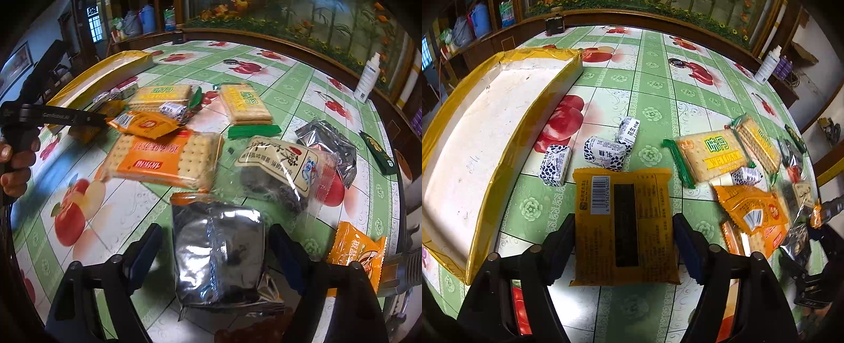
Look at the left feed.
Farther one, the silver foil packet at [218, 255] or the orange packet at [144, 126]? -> orange packet
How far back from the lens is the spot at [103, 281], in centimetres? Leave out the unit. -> 5.0
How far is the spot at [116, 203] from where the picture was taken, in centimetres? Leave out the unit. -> 13.3
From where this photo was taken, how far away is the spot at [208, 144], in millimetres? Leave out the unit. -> 142
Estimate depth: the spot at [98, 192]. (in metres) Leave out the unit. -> 0.138
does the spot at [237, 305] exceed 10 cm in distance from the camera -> nope
